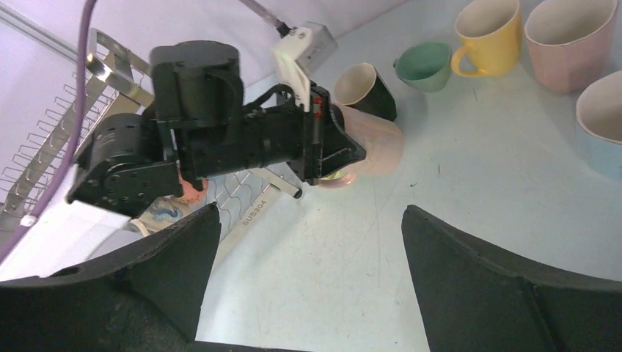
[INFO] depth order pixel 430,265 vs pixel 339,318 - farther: pixel 339,318
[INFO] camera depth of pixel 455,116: 51.8 centimetres
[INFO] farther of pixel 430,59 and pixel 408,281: pixel 430,59
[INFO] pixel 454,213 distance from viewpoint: 45.9 centimetres
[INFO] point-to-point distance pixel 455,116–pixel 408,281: 27.4 centimetres
